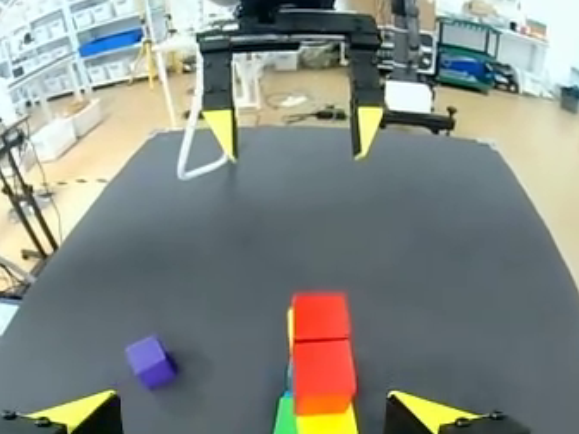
From where this photo was taken, how far away is point x=514, y=267 in meters?
around 0.37m
From the camera, how far is point x=335, y=69 in meters?
around 3.79m
What's the depth to point x=142, y=135 in meters?
around 2.62m
Where along the depth axis is point x=169, y=71, counting from the camera in meters?
around 3.85m
Looking at this photo, is point x=92, y=104 farther from the camera than point x=274, y=142?
yep
is point x=188, y=83 further away than 2m from cam
yep
